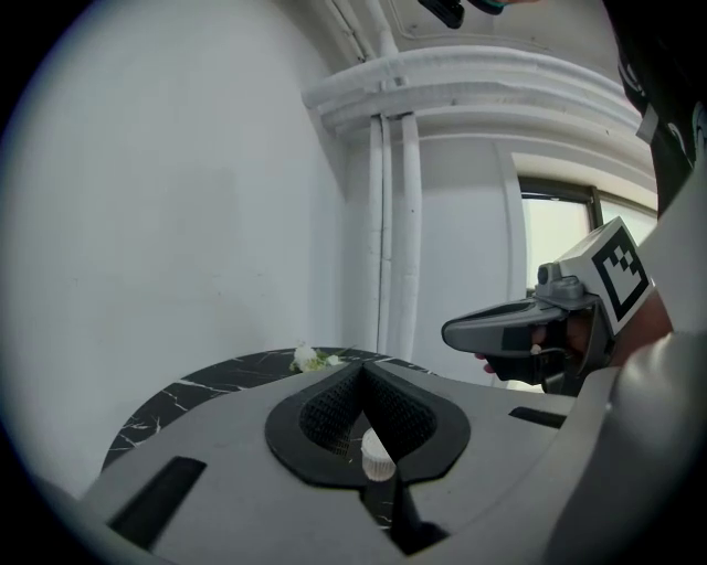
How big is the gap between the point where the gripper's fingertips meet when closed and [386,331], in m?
0.756

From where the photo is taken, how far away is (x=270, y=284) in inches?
24.46

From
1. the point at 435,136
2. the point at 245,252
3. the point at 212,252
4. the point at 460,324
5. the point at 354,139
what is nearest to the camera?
the point at 460,324

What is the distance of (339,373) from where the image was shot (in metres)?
0.091

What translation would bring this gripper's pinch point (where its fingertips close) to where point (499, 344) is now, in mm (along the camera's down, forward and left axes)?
(-3, -5, -107)

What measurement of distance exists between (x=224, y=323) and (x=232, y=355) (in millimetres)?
118

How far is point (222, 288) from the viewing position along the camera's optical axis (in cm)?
45.0

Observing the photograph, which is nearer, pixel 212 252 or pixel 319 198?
pixel 212 252

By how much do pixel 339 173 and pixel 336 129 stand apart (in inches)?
12.97

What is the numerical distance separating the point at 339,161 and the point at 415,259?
0.865 m

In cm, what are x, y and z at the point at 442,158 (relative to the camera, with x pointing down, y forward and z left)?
(-76.6, 82.4, -53.2)

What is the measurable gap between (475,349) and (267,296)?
668 mm

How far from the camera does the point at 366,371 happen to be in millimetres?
99

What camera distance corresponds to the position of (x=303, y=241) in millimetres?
775

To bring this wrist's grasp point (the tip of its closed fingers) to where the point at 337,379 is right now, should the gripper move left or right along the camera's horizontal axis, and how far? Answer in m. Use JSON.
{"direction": "left", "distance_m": 0.018}

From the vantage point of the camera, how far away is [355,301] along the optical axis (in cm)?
105.9

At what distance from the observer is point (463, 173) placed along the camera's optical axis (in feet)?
2.572

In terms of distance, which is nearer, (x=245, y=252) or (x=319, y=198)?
(x=245, y=252)

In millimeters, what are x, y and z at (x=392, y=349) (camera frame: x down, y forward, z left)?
(347, 812, -187)

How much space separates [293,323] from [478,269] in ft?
3.273

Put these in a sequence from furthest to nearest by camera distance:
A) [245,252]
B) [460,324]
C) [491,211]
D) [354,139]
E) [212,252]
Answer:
[354,139] → [491,211] → [245,252] → [212,252] → [460,324]

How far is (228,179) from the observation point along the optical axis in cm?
41.9

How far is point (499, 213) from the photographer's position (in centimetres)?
71.9

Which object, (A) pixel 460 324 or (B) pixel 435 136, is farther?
(B) pixel 435 136

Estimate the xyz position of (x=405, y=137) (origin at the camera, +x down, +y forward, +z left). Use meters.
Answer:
(-0.789, 0.720, -0.270)

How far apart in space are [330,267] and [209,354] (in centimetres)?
73.8

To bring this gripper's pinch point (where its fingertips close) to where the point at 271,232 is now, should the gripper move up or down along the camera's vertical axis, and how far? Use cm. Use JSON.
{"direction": "up", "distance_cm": 25.2}
